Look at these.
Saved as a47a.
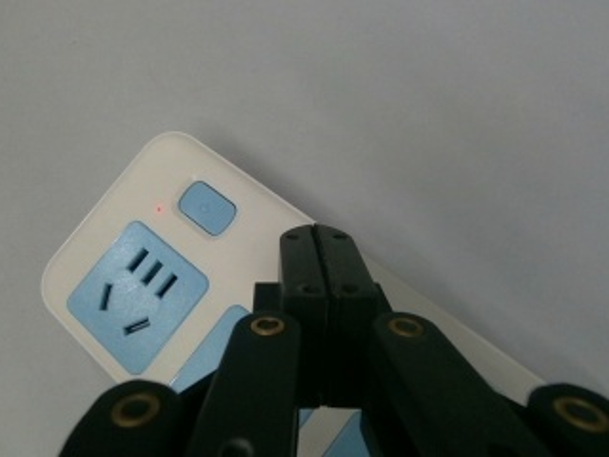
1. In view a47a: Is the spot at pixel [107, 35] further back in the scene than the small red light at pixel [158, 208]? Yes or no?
yes
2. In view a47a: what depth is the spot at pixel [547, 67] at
15.0 cm
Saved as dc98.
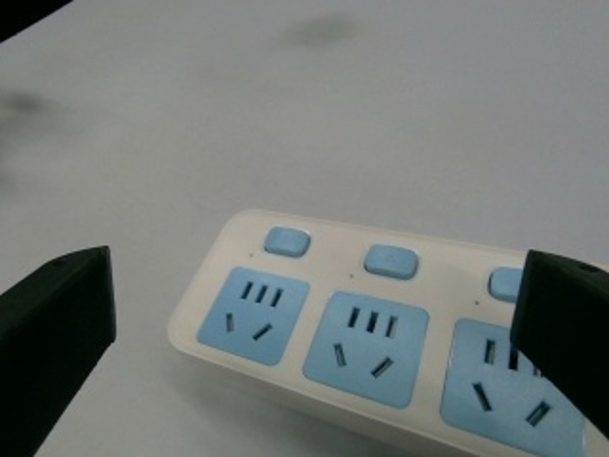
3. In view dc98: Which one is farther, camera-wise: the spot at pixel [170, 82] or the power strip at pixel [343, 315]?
the spot at pixel [170, 82]
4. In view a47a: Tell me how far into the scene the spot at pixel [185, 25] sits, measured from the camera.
17.7 cm
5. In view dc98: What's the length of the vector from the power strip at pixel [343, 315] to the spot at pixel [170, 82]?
27.2 cm
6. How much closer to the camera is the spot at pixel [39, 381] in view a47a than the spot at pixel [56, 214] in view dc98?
11.1 cm
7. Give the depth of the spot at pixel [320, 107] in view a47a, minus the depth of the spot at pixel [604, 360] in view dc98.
8.6 cm
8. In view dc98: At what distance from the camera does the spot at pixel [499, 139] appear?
22.2 cm
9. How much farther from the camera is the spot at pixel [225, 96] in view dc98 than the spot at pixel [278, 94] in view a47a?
14.1 cm
